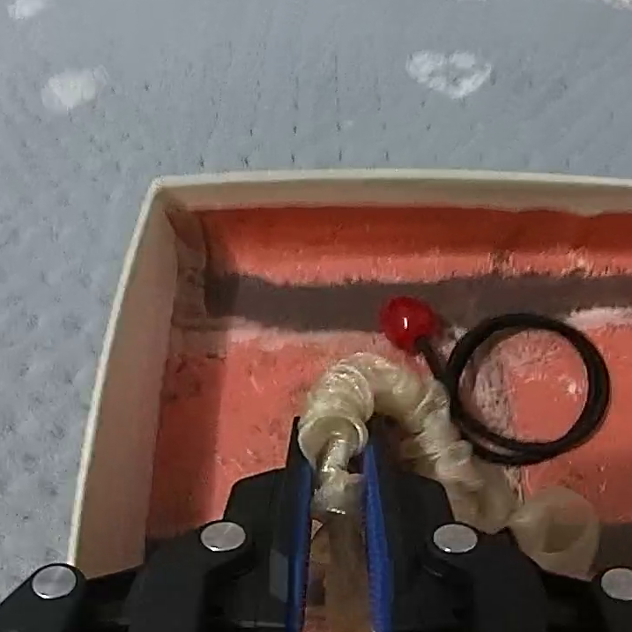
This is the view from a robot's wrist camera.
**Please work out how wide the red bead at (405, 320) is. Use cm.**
1.8

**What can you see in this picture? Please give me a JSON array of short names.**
["off-white box with a reddish interior", "black looped band", "shiny red bead", "crinkly cream-coloured band", "black gripper with blue pads", "grey textured surface with white spots"]

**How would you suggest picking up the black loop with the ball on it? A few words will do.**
Pinch the loop gently, away from the bead.

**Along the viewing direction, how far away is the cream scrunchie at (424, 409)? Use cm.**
12.5

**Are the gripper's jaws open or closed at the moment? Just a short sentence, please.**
The jaws are mostly closed, with only a narrow gap between them.

